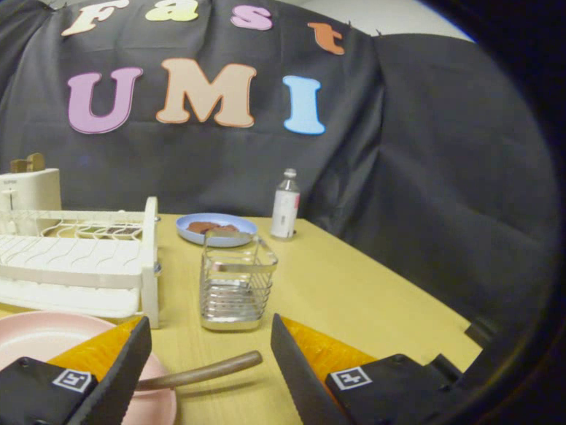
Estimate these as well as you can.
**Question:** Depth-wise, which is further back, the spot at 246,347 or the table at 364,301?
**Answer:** table at 364,301

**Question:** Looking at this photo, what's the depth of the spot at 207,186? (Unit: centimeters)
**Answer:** 80.8

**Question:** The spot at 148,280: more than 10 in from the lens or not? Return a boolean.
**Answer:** false

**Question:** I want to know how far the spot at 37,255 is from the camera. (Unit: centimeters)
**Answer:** 22.4

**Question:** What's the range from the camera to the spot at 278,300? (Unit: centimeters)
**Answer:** 30.7

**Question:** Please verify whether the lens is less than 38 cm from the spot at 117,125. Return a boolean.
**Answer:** false

